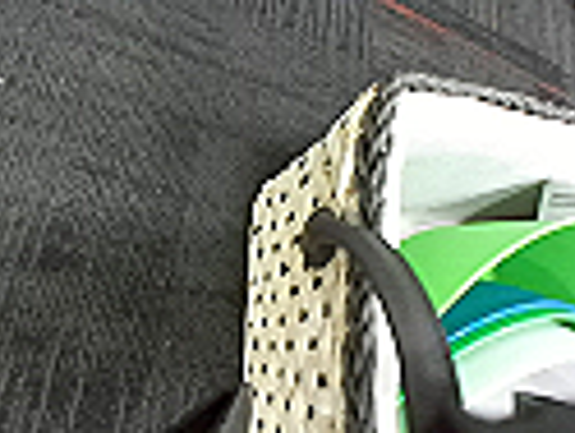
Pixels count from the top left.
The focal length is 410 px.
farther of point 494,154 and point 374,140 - Point 494,154
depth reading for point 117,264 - 11.0 inches
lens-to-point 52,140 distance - 11.2 inches
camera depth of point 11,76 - 11.2 inches
